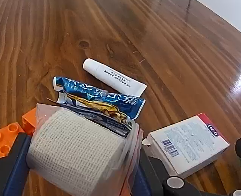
### Distance of the spot at <196, 25> from the lens in millimetres? Digits only.
512

### If you measured straight from the spot at <113, 19> to the spot at <196, 25> with a ruler, what would you get in millimetres? Digits only.
211

### How far back from the lens is the spot at <113, 19> in millimetres? Digits only.
433

### Of the two, the spot at <113, 63> and the spot at <7, 119>, which one is farther back?
spot at <113, 63>

